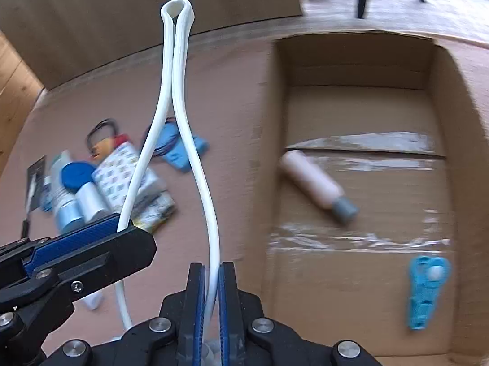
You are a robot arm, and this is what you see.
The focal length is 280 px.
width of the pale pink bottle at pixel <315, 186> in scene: 2.3 centimetres.
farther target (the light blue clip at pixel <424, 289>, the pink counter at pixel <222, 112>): The pink counter.
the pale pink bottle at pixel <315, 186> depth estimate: 19.3 centimetres.
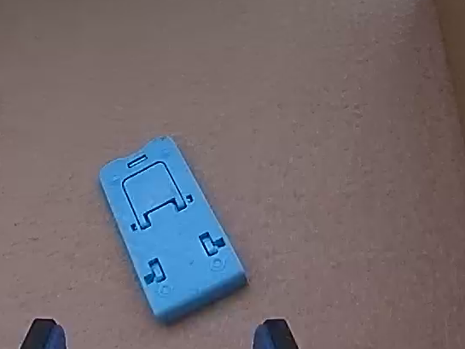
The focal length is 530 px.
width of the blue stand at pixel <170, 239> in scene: 3.7 centimetres.
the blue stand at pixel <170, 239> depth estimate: 20.3 centimetres.
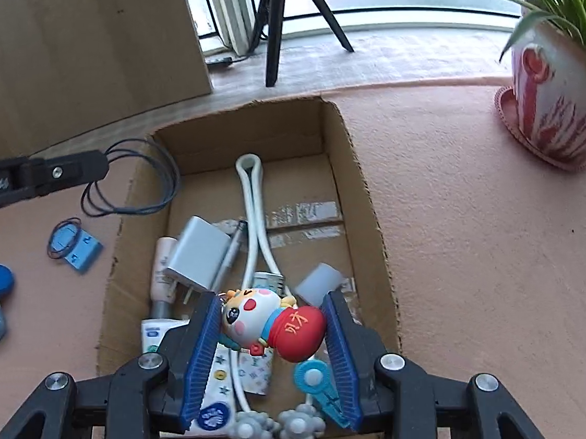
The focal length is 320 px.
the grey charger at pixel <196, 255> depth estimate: 23.0 centimetres.
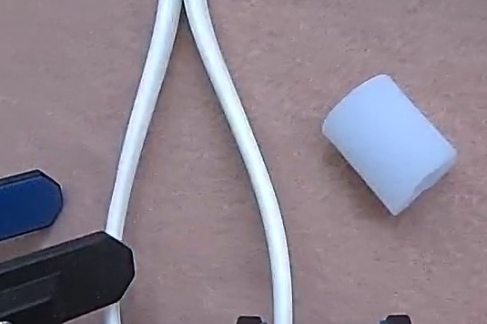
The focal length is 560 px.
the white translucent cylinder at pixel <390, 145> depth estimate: 12.8 centimetres.
